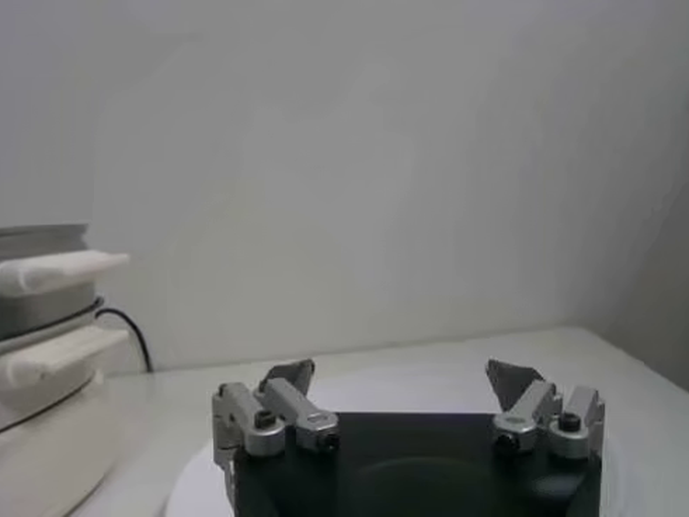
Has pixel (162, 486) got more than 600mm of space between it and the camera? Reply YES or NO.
NO.
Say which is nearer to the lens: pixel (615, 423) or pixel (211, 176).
pixel (615, 423)
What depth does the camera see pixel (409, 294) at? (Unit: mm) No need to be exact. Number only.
661
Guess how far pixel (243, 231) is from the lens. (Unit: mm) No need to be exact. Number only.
667
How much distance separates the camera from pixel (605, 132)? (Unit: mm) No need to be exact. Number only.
613
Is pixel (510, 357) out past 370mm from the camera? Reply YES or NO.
YES.
